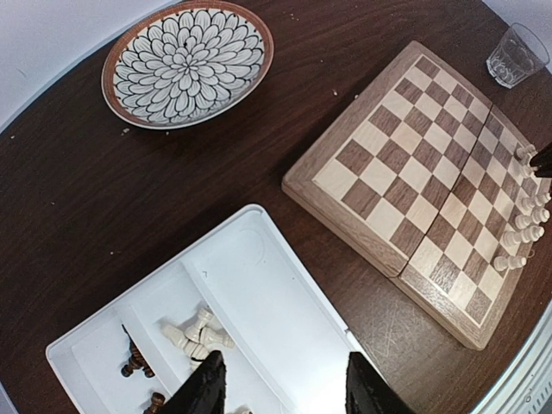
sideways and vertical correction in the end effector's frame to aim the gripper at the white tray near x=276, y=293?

left: 1.0 cm, down: 9.0 cm

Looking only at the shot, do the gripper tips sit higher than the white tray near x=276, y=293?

no

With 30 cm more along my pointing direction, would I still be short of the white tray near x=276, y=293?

no

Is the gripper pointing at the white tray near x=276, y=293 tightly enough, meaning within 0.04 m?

no

